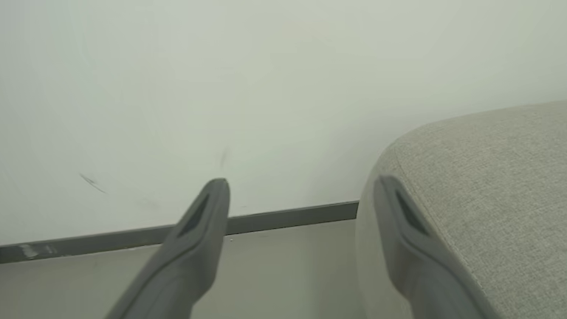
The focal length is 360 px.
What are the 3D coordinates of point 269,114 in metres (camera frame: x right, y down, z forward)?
(-0.025, -0.081, 0.686)

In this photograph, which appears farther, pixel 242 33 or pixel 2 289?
pixel 2 289

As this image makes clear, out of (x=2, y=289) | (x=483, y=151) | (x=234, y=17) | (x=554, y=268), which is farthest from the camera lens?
(x=2, y=289)

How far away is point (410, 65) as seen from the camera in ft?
2.130

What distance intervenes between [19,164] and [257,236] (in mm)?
496

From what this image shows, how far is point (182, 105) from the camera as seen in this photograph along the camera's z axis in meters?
0.670

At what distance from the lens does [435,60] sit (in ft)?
2.119

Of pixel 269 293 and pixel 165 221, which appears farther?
pixel 165 221

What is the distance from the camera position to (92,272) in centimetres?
77.0

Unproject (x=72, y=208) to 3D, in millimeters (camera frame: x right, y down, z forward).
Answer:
(-448, 104, 769)

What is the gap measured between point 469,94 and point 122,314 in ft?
2.389

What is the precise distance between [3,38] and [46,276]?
1.590 ft

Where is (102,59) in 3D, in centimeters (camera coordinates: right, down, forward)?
(-29.7, -16.4, 62.5)

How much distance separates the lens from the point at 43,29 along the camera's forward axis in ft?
1.968

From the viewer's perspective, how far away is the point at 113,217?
0.785 metres

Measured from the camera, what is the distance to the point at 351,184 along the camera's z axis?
777 mm

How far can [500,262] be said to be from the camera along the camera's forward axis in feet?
0.787

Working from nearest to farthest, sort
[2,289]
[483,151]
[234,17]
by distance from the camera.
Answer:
[483,151], [234,17], [2,289]

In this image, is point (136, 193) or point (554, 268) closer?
point (554, 268)

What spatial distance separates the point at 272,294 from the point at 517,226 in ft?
1.659

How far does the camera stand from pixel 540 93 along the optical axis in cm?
67.7

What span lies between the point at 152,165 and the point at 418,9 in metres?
0.545

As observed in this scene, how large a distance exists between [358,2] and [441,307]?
1.961ft
